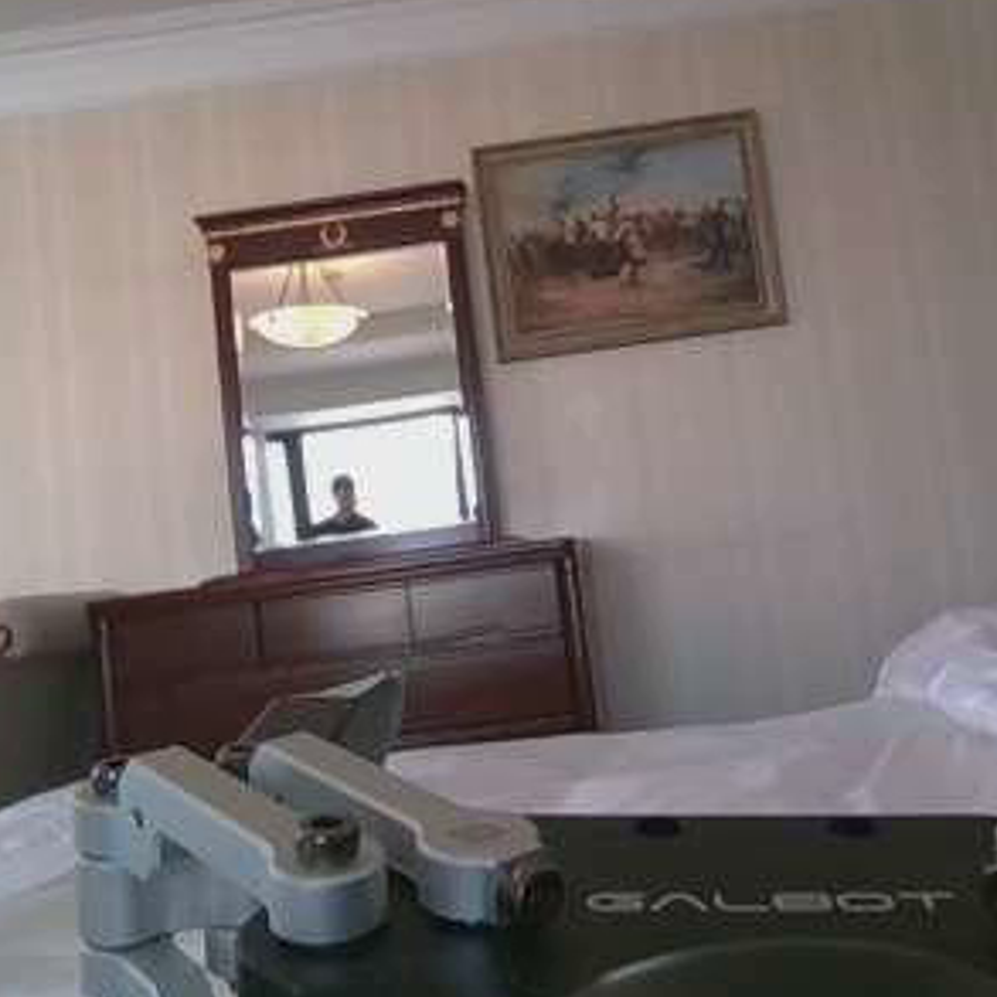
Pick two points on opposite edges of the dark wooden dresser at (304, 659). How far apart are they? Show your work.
Real span ≈ 112.4 cm
Endpoints: (102, 680), (583, 632)
Span in pixels = sqrt((583 - 102)^2 + (680 - 632)^2) = 483 px
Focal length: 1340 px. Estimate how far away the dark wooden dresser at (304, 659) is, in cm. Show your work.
Distance = focal length * real span / span in pixels = 1340 * 112.4 / 483 = 311.8 cm
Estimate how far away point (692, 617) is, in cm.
353.6
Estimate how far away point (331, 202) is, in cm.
357.9
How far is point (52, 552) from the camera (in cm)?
358.3
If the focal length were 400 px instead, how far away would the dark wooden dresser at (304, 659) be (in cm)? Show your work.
Distance = focal length * real span / span in pixels = 400 * 112.4 / 483 = 93.1 cm
